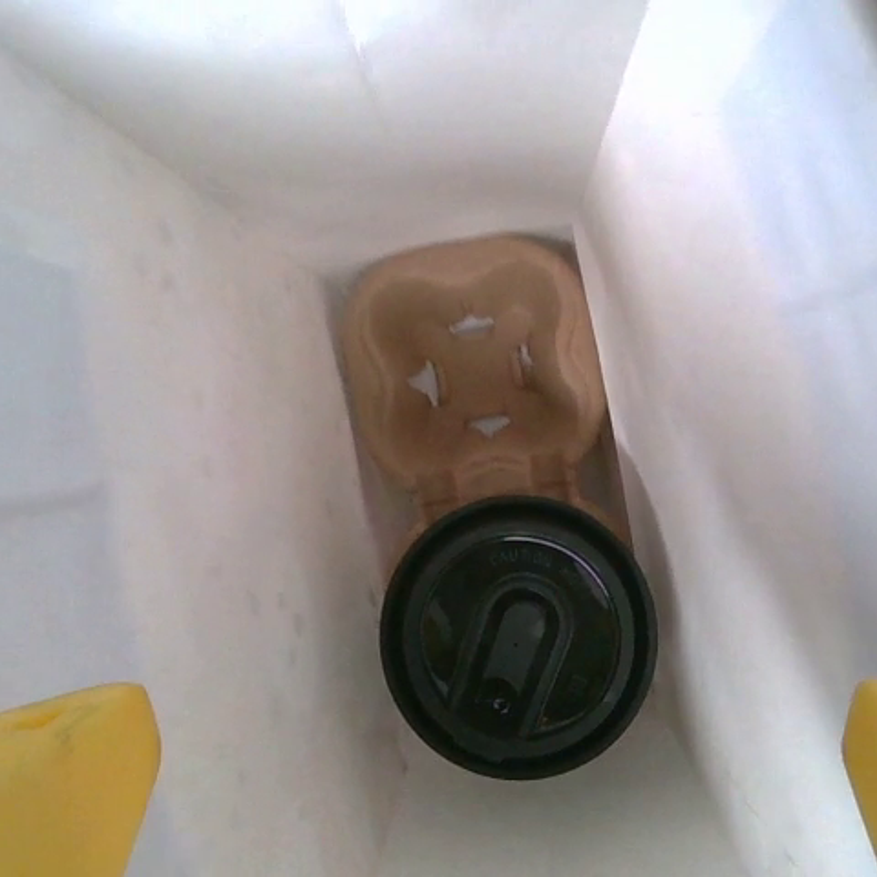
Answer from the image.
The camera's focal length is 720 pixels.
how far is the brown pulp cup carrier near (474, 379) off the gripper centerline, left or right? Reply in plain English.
I'd say 10 mm left.
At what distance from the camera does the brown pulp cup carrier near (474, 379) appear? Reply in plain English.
About 309 mm from the camera.
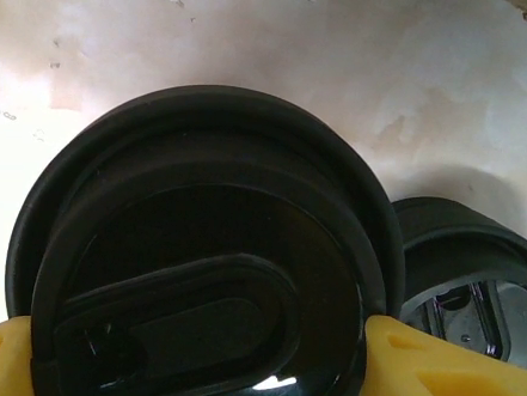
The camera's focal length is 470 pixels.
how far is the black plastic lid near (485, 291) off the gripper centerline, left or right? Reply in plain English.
I'd say 109 mm right.
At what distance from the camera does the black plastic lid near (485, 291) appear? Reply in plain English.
About 175 mm from the camera.
